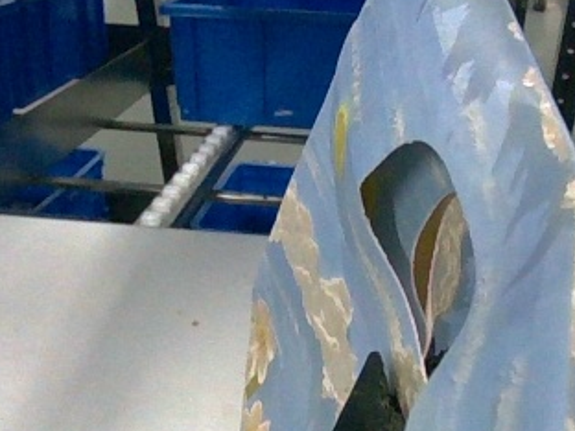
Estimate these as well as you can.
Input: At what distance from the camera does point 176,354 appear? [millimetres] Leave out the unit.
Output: 545
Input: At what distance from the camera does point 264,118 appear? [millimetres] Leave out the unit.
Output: 1065
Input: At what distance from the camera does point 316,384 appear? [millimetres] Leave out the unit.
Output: 126
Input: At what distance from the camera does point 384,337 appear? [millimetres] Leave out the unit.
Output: 98
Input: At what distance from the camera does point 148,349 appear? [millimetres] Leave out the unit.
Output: 552
